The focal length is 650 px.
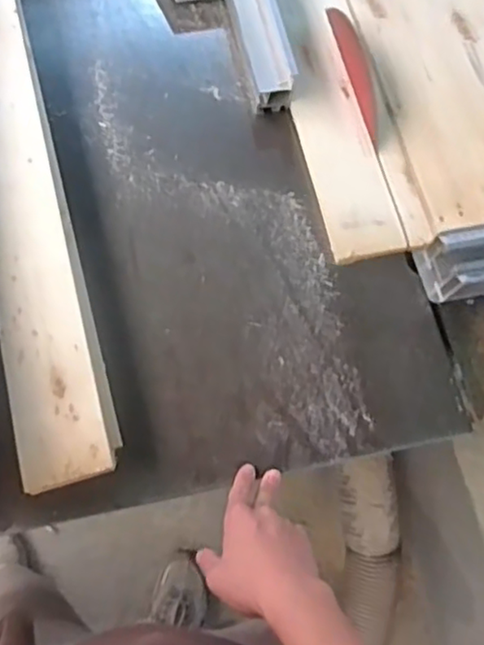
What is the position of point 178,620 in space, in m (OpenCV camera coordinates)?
(-0.118, 0.536, 1.245)

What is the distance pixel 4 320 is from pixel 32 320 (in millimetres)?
29

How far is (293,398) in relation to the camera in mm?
742

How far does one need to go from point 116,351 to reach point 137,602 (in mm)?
760

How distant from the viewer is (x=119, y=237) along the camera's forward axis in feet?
2.497

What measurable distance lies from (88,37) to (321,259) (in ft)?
1.430

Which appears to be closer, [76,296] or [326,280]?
[76,296]

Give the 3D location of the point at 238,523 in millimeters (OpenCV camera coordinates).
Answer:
(-4, 180, 614)

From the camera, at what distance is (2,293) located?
26.34 inches

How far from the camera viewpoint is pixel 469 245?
0.758 metres

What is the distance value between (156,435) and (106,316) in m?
0.142

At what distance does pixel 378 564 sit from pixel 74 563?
0.565 metres

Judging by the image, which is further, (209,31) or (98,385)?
(209,31)

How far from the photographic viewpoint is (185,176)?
800 mm

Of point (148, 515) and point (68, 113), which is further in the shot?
point (148, 515)

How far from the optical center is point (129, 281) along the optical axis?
0.749 m

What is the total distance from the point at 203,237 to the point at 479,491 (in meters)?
0.496

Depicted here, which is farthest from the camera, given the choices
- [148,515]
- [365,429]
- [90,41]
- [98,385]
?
[148,515]

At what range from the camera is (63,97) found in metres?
0.790

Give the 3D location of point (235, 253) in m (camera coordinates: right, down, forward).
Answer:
(-0.008, -0.085, 0.781)

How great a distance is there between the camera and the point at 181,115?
82.2cm

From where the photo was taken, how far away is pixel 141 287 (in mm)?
750

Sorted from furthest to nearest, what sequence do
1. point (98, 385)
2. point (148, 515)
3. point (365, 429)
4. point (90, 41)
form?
point (148, 515) → point (90, 41) → point (365, 429) → point (98, 385)
